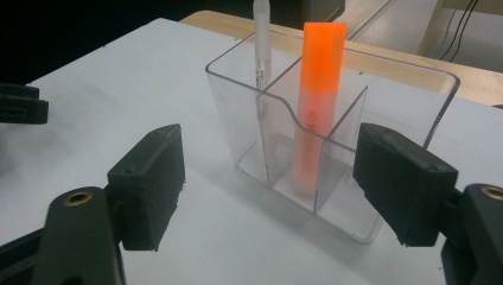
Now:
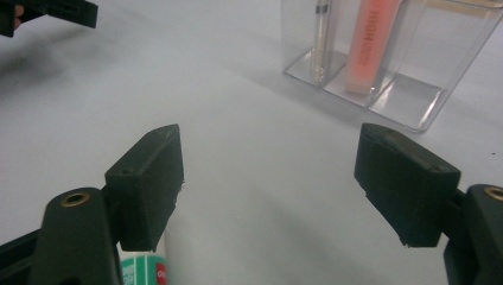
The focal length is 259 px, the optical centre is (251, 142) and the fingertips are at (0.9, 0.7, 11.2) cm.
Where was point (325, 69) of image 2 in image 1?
[272, 170]
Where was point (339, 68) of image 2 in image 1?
[286, 166]
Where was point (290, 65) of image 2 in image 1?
[242, 157]
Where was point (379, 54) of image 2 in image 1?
[318, 163]
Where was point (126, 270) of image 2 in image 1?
out of view
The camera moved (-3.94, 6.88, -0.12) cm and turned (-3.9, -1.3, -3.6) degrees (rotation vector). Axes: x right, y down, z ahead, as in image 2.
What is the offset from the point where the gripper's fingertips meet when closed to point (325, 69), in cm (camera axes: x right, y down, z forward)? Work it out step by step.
Same point in image 1: (272, 170)
Lens distortion: small
Corrected for the turn = (272, 170) rotated by (3.9, 1.3, 3.6) degrees = (277, 154)
Shift in y = 154 - 69 = 85 px
Pixels from centre = 154 - 142 = 12 px
Depth = (focal length * move down - pixels from centre * move ahead) / shift = (259 * 6.88 - 12 * (-0.12)) / 85 = (1781.92 - (-1.44)) / 85 = 1783.36 / 85 = 21.0 cm
Right of the camera = (x - centre x) * depth / focal length = (325 - 251) * 21.0 / 259 = 6.0 cm
Down from the camera = (y - centre y) * depth / focal length = (69 - 142) * 21.0 / 259 = -5.9 cm
Offset = (right, down, depth) - fingertips = (6.0, -5.9, 21.0) - (0.9, 0.7, 11.2) = (5.1, -6.6, 9.8) cm
Is that point where the fingertips would close? no
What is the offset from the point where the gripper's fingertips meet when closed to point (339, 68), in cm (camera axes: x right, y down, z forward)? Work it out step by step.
Same point in image 1: (286, 166)
Lens distortion: small
Corrected for the turn = (286, 166) rotated by (3.9, 1.3, 3.6) degrees = (291, 151)
Shift in y = 151 - 68 = 83 px
Pixels from centre = 151 - 142 = 9 px
Depth = (focal length * move down - pixels from centre * move ahead) / shift = (259 * 6.88 - 9 * (-0.12)) / 83 = (1781.92 - (-1.08)) / 83 = 1783 / 83 = 21.5 cm
Right of the camera ~ 7.4 cm
Down from the camera ~ -6.2 cm
Offset = (right, down, depth) - fingertips = (7.4, -6.2, 21.5) - (0.9, 0.7, 11.2) = (6.5, -6.9, 10.3) cm
Is that point where the fingertips would close? no
